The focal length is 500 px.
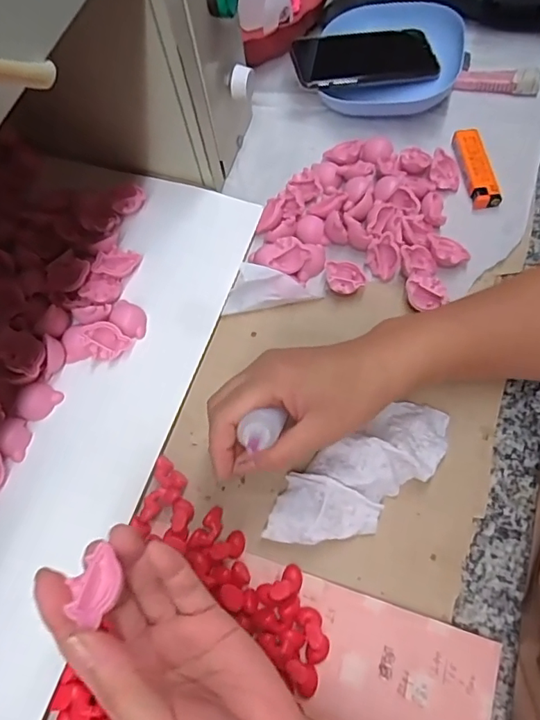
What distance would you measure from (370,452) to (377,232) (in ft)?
0.612

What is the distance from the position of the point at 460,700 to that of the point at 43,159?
53.5 cm

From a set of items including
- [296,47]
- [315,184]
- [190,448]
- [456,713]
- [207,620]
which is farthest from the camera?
[296,47]

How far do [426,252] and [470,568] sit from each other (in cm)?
23.9

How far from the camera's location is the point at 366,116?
0.472m

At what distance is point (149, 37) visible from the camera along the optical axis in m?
0.338

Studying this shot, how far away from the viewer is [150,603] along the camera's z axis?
0.862 ft

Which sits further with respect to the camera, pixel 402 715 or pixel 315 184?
pixel 315 184

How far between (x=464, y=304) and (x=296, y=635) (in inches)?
9.45

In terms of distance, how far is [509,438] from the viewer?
14.07 inches

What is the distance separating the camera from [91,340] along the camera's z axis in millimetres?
380

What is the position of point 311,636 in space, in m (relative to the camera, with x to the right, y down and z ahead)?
(0.025, 0.169, 0.307)

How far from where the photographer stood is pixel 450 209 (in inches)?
16.99

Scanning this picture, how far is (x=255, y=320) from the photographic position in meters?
0.409

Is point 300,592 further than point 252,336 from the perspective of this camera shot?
No

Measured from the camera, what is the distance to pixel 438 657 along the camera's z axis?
30.7cm

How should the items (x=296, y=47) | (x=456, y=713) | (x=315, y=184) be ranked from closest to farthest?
(x=456, y=713) → (x=315, y=184) → (x=296, y=47)

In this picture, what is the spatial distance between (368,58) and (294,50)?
76 millimetres

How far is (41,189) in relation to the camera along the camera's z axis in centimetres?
45.3

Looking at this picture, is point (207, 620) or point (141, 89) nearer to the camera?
point (207, 620)

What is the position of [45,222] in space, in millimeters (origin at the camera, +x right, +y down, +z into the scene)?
(-189, -116, 422)

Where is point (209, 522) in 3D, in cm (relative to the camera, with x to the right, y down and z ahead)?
(-4.1, 11.1, 34.0)

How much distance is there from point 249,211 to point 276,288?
0.297 feet
